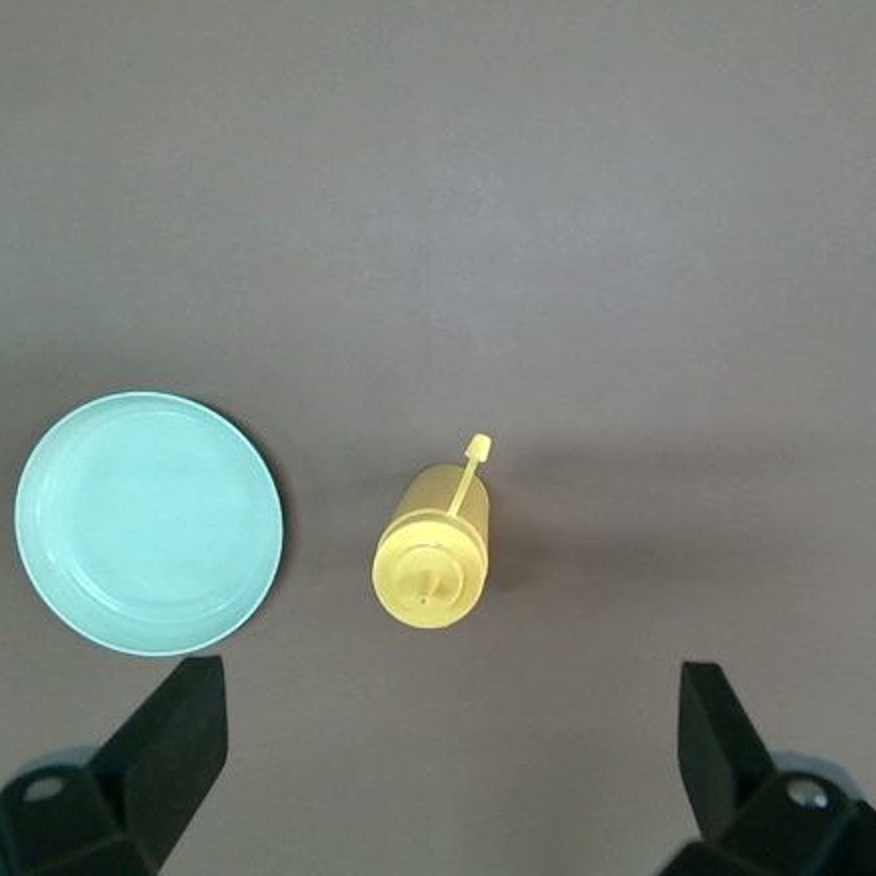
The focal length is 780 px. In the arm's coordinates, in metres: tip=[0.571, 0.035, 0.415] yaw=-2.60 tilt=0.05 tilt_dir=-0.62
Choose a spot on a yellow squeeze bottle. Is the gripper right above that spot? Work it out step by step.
Yellow squeeze bottle: at (433, 551)
Spot straight below the gripper: (502, 440)
Offset right in the image ≈ -0.033 m
Offset up in the image ≈ -0.038 m
Image right, in the arm's axes = (cos(yaw), sin(yaw)) = (cos(-2.60), sin(-2.60)) = (-0.857, -0.516)
Image up, in the arm's axes = (-sin(yaw), cos(yaw)) = (0.516, -0.857)
Move = offset right × image right + offset up × image up = -0.033 × (-0.857, -0.516) + (-0.038) × (0.516, -0.857) = (0.009, 0.050) m
Goal = tip + move = (0.571, 0.035) + (0.009, 0.050) = (0.580, 0.085) m
Distance to move = √(0.009² + 0.050²) = 0.051 m
Lined up (within 0.02 m)? 0.051 ≥ 0.02, so no
